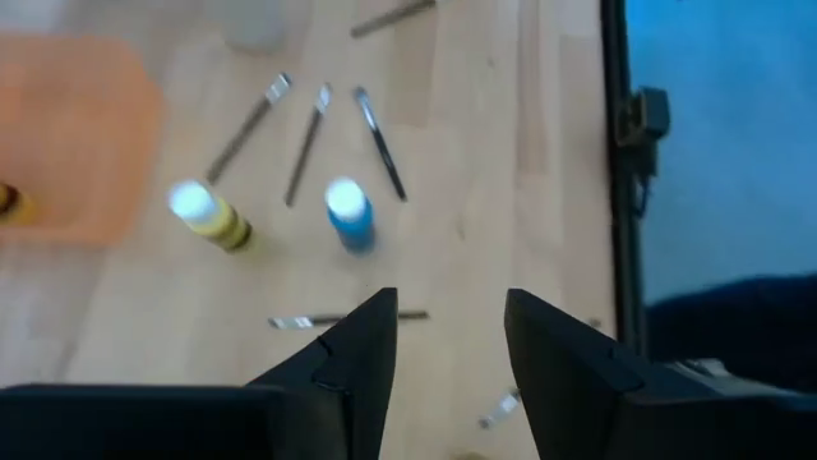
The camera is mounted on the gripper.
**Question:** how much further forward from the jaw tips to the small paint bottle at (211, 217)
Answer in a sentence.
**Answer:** Along the gripper's pointing direction, the small paint bottle at (211, 217) lies ahead of the fingertips by 7.6 in.

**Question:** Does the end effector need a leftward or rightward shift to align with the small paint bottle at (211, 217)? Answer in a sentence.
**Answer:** To bring the tool in line with the small paint bottle at (211, 217), nudge it left.

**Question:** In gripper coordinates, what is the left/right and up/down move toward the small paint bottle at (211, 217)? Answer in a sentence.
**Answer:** It's 6.3 in to the left and 1.5 in down in the gripper's frame.

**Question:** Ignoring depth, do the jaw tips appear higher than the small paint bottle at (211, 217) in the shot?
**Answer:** No.

